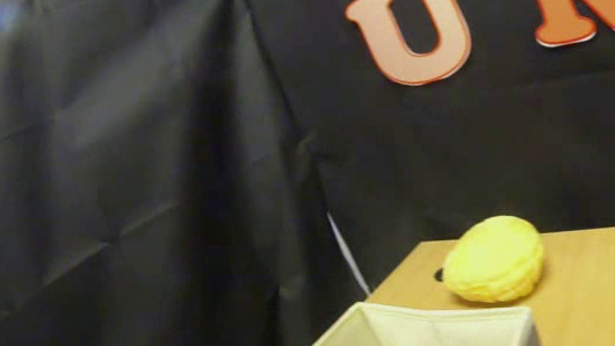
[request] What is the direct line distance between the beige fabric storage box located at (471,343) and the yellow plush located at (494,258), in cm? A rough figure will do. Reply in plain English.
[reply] The beige fabric storage box located at (471,343) and the yellow plush located at (494,258) are 24 centimeters apart.
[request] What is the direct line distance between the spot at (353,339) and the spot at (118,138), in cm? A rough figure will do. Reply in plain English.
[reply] The spot at (353,339) and the spot at (118,138) are 81 centimeters apart.
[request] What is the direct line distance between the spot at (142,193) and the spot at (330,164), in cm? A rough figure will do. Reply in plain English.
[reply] The spot at (142,193) and the spot at (330,164) are 54 centimeters apart.
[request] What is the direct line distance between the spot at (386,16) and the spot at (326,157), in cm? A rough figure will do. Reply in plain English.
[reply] The spot at (386,16) and the spot at (326,157) are 49 centimeters apart.
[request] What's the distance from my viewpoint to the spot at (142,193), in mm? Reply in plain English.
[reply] From the viewpoint of this photo, the spot at (142,193) is 884 millimeters away.
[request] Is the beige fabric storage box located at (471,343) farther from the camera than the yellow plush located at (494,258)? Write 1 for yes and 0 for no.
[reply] 0
